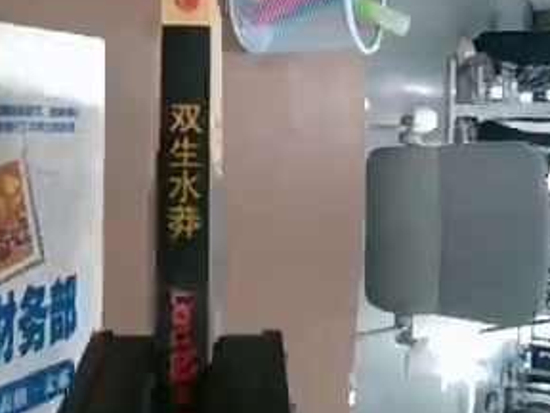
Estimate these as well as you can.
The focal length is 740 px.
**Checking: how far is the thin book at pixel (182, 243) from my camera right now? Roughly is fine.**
13 cm

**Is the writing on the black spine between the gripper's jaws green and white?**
No, the writing on the black spine is gold and red.

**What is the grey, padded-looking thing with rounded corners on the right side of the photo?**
It looks like part of a grey chair.

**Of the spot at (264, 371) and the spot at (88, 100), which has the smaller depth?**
the spot at (264, 371)

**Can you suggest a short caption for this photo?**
Gripper at a black book spine

